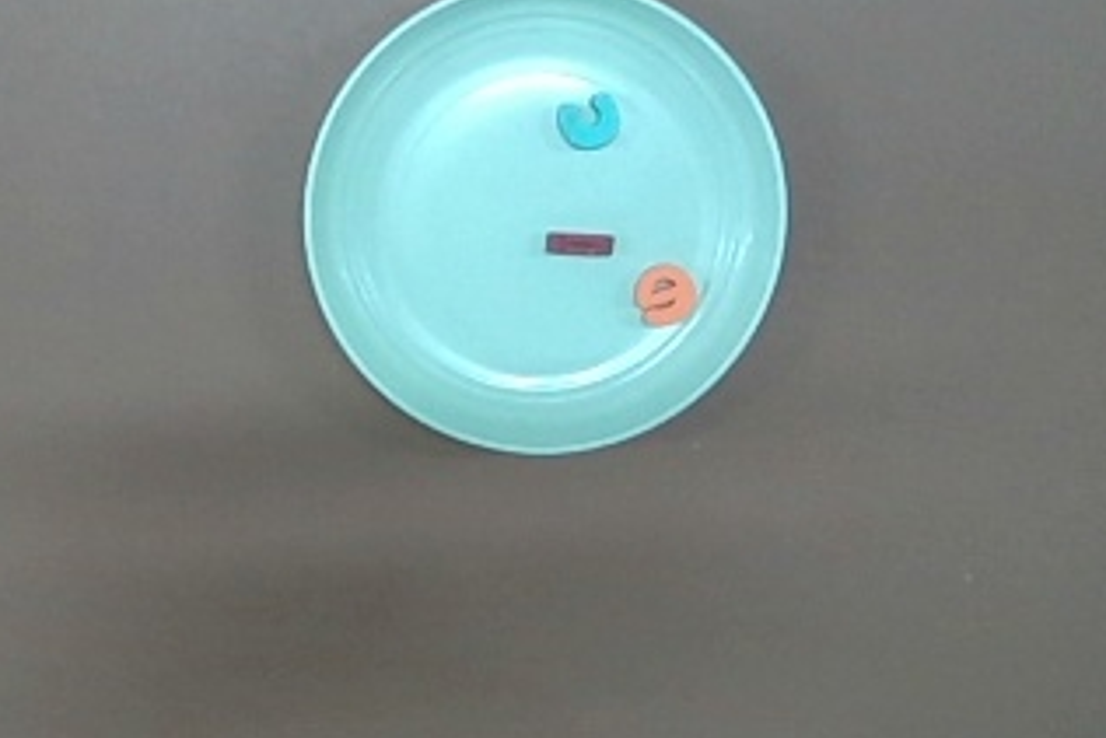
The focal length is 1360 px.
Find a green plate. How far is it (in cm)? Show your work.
Pixel: (460, 148)
Edge pixels: (306, 215), (785, 215)
Apparent size = 785 - 306 = 479 px
Physical size ≈ 19.6 cm
Distance = focal length × physical size / apparent size = 1360 × 19.6 / 479 = 55.6 cm
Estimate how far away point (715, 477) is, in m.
0.592
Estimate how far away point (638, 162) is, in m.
0.570
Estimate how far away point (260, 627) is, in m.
0.607
